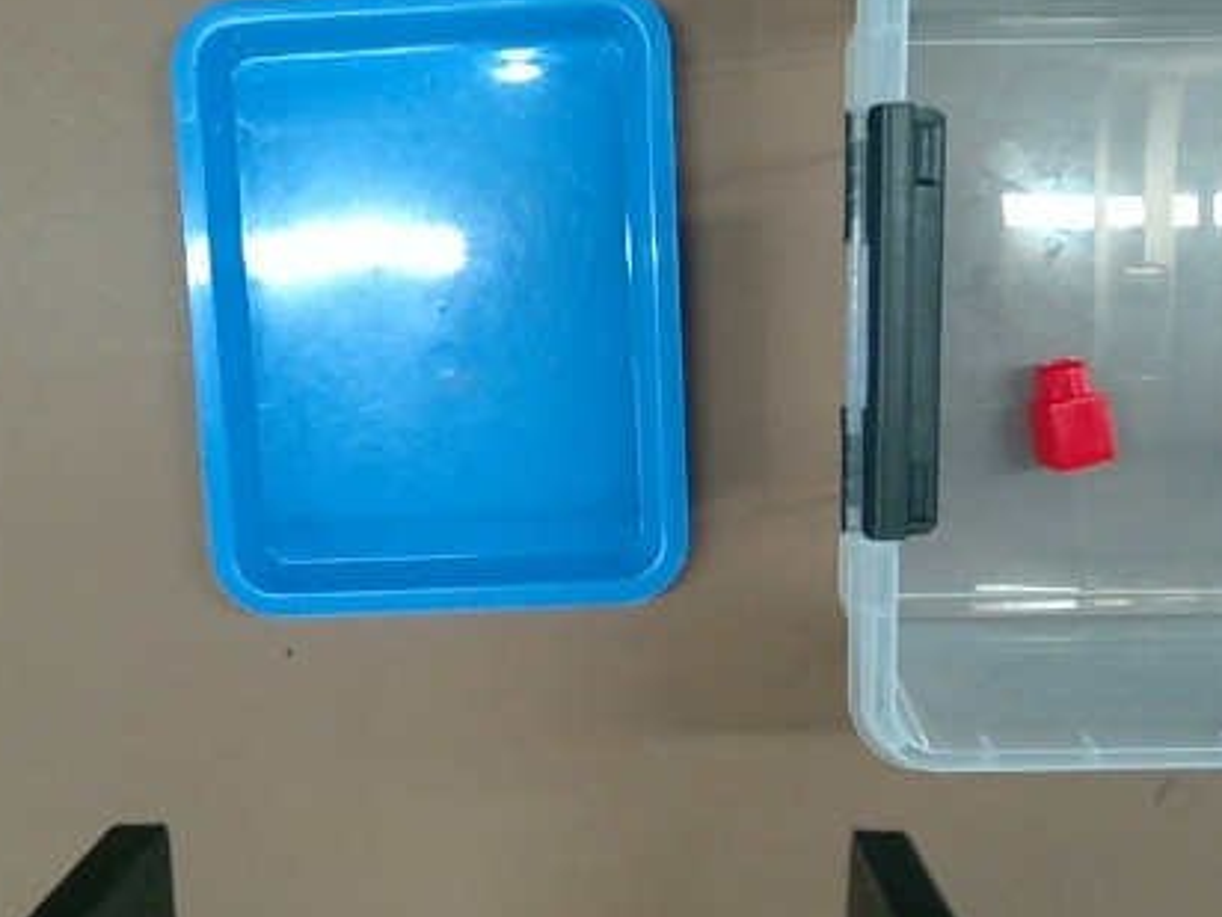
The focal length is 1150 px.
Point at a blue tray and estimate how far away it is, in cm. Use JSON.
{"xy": [431, 206], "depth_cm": 63.4}
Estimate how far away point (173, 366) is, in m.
0.65
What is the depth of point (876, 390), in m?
0.47
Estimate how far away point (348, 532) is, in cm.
65.7
